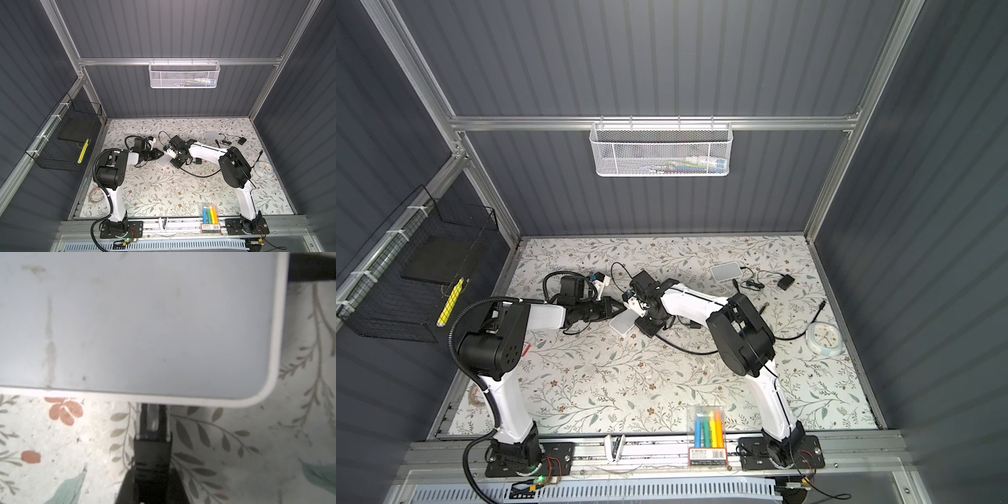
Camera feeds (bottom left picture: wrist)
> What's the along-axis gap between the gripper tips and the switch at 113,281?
1.4 centimetres
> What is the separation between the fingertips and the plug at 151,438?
2.5 centimetres
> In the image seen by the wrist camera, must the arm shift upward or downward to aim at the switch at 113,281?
Up
